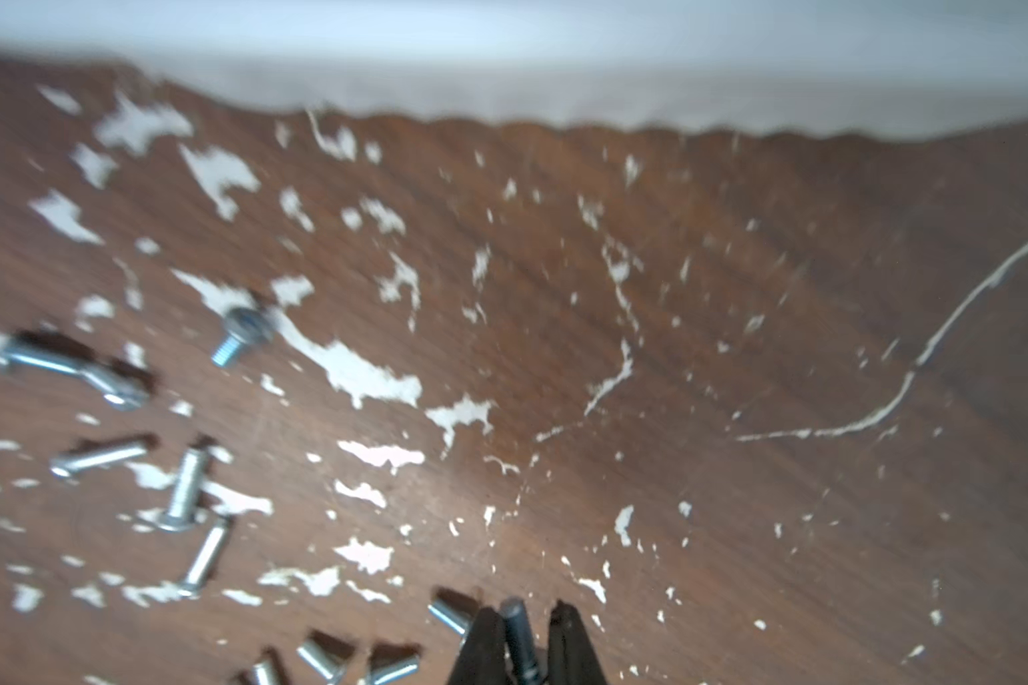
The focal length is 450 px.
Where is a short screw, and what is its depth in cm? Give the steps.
Location: (71, 463)
Endpoints: (51, 469), (149, 439)
Apparent span = sqrt((149 - 51)^2 + (469 - 439)^2) = 102 px
True span: about 2.7 cm
Distance from the camera = focal length * true span / apparent span = 450 * 2.7 / 102 = 11.9 cm
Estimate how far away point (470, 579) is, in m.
0.139
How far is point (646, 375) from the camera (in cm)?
12.7
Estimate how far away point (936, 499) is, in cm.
13.9
